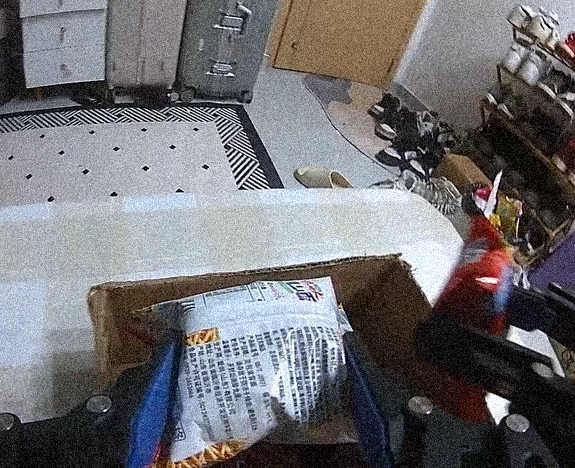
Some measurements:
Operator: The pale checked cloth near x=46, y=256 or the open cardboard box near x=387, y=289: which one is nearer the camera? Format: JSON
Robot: {"value": "open cardboard box"}
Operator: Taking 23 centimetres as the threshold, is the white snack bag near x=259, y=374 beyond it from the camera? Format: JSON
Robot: {"value": false}
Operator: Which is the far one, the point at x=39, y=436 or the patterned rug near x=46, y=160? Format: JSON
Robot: {"value": "patterned rug near x=46, y=160"}
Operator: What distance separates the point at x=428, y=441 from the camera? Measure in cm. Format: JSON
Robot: {"value_cm": 6.6}
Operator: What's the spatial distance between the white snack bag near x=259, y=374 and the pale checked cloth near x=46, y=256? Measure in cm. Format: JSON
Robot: {"value_cm": 32.1}
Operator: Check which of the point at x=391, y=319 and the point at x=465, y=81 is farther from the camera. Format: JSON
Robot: {"value": "point at x=465, y=81"}
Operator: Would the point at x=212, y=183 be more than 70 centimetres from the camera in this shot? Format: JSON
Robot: {"value": true}
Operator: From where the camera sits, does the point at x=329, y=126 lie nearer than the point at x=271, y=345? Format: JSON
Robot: {"value": false}
